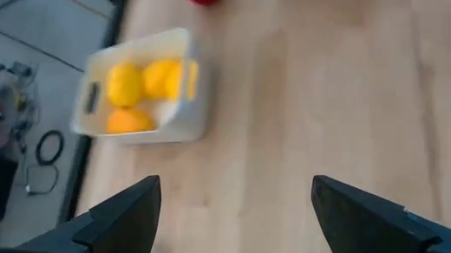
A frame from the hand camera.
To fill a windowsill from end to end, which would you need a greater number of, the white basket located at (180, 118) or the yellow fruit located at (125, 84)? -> the yellow fruit
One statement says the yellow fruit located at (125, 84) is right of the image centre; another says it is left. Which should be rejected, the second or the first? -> the first
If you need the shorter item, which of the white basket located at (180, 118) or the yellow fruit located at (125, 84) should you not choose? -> the white basket
